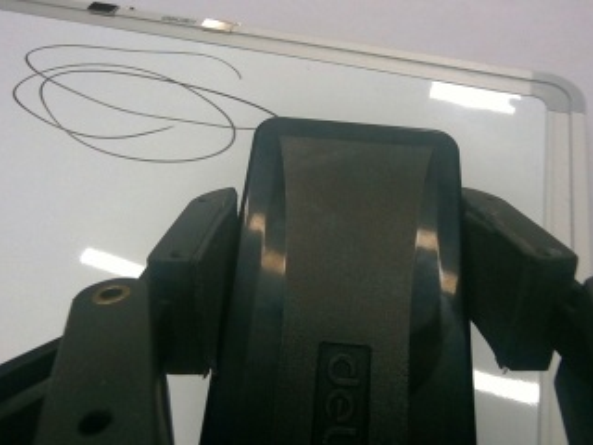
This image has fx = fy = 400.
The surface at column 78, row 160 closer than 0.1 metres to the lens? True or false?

False.

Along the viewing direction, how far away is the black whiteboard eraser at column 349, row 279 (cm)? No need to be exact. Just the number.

8

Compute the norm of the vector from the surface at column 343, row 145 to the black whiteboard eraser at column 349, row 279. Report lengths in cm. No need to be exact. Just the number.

3

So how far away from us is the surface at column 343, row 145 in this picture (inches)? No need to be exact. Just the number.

4

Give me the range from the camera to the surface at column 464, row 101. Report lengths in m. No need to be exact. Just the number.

0.20

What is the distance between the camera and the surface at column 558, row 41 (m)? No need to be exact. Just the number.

0.23

